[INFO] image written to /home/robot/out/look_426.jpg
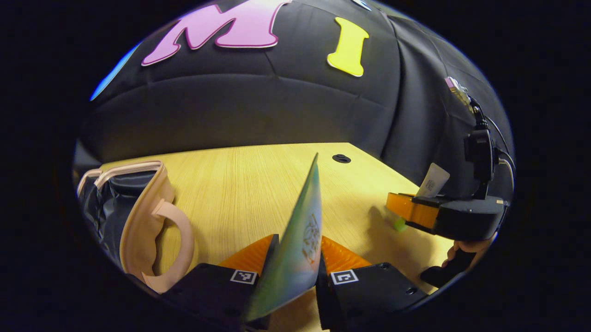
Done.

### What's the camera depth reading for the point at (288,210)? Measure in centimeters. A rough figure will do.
22 cm

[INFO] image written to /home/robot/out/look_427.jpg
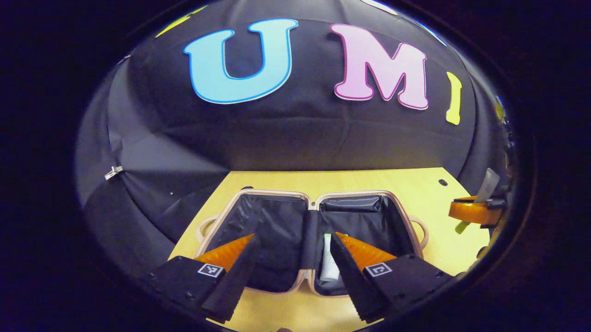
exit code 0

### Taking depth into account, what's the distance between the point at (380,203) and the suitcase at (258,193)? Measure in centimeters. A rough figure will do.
36 cm

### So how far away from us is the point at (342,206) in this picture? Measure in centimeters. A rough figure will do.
39 cm

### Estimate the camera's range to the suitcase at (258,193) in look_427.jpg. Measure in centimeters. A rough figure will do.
42 cm

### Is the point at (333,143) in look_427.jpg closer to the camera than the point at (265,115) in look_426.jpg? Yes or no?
no

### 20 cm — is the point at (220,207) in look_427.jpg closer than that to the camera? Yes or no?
no

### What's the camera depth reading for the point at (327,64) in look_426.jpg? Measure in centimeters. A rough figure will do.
30 cm

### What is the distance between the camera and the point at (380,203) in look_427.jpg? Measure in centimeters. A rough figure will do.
37 cm

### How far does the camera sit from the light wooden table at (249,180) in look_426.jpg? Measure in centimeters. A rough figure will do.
28 cm

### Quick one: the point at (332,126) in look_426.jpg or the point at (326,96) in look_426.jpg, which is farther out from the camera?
the point at (332,126) in look_426.jpg

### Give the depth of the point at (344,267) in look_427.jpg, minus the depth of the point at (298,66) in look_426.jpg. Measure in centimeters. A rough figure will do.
-19 cm

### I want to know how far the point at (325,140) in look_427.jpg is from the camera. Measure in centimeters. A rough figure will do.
47 cm

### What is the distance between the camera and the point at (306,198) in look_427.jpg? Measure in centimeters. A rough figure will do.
39 cm

